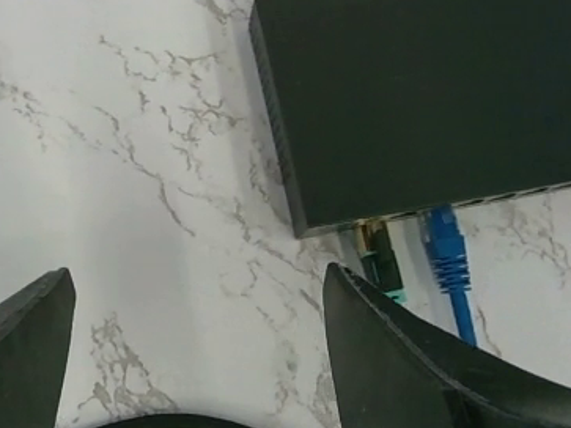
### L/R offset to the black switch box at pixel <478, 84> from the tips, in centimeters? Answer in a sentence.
The arm's lateral step to align the jaws with the black switch box at pixel <478, 84> is 11 centimeters to the right.

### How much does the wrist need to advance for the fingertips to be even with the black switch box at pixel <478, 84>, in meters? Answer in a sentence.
In the gripper's forward direction, the gap from the tips to the black switch box at pixel <478, 84> measures 0.12 meters.

